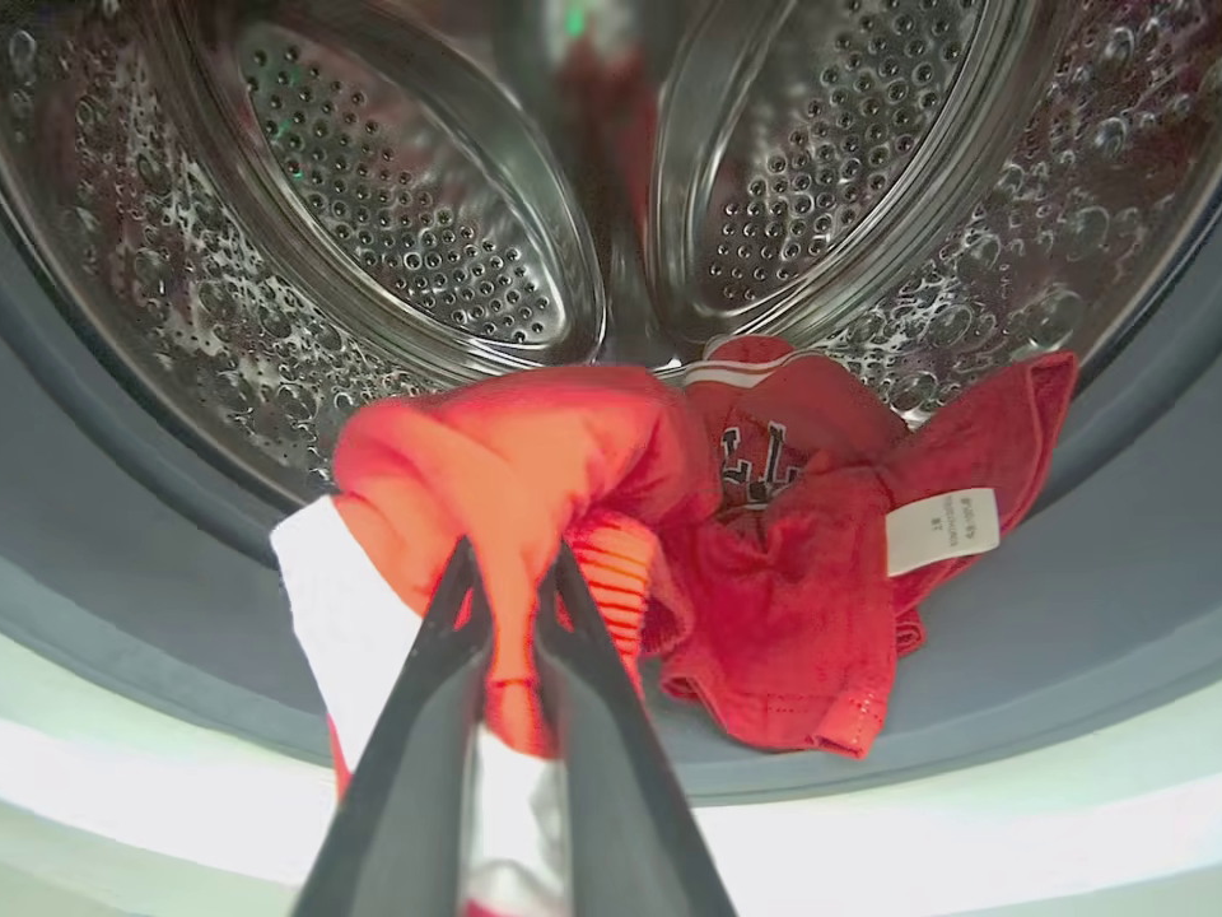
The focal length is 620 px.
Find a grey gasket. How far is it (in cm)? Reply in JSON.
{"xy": [1172, 510], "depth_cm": 12.9}
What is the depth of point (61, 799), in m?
0.21
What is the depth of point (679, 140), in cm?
37.1
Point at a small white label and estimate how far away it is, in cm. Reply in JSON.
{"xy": [942, 529], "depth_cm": 17.4}
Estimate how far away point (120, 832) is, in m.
0.22
